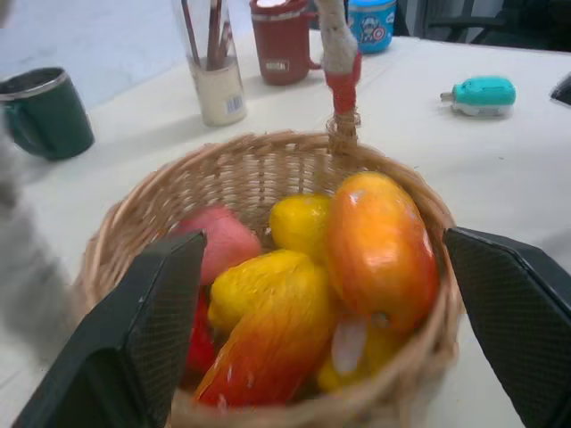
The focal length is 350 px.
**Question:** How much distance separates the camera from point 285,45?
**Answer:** 50.0 centimeters.

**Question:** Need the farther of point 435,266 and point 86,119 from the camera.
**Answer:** Point 86,119.

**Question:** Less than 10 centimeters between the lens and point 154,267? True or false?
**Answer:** True.

